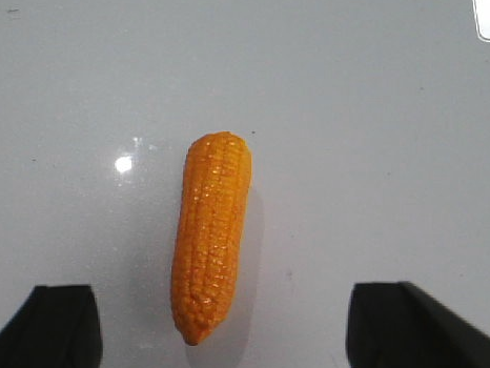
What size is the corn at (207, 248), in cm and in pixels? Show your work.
Real span ≈ 13.2 cm
Endpoints: (196, 344), (222, 132)
Span in the image = √((222 − 196)² + (344 − 132)²) = 214 px
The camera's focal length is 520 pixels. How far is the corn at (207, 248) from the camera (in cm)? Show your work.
Depth = focal length × real span ÷ span in the image = 520 × 13.2 ÷ 214 = 32.1 cm
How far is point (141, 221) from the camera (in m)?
0.354
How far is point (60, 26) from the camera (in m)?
0.443
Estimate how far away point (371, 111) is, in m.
0.393
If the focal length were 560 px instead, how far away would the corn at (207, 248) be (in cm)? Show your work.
Depth = focal length × real span ÷ span in the image = 560 × 13.2 ÷ 214 = 34.5 cm
